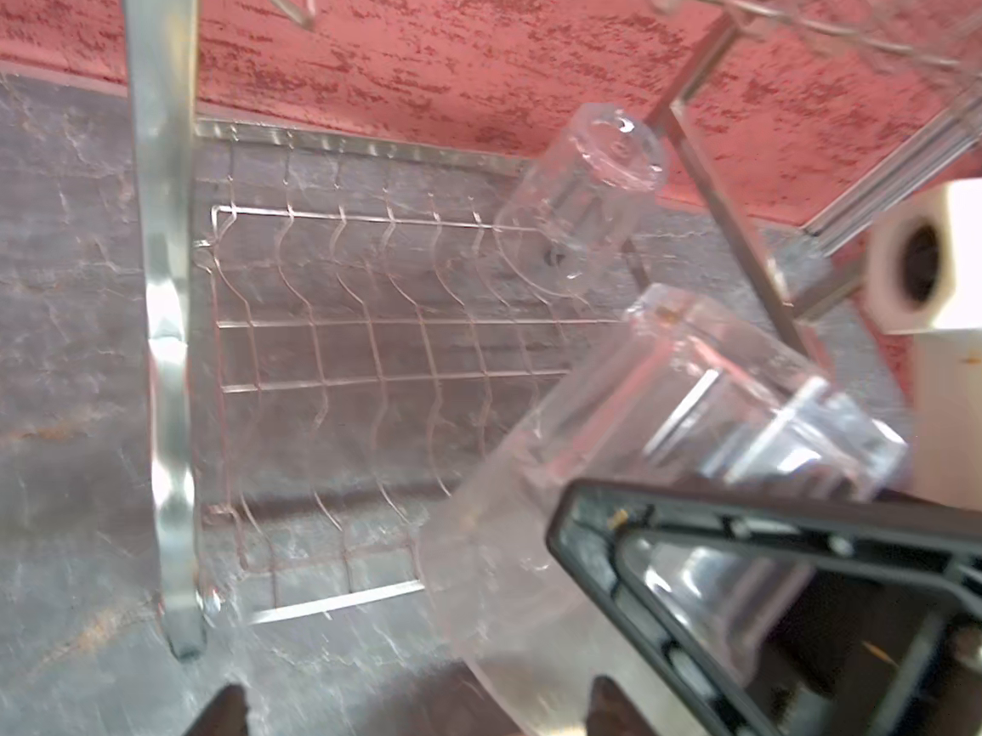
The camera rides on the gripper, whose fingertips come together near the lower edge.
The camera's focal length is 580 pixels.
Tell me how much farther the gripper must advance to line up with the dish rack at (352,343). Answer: about 30.0 cm
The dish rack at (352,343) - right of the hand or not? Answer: nope
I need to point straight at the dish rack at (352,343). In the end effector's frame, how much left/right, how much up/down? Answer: 3.9 cm to the left / 6.4 cm down
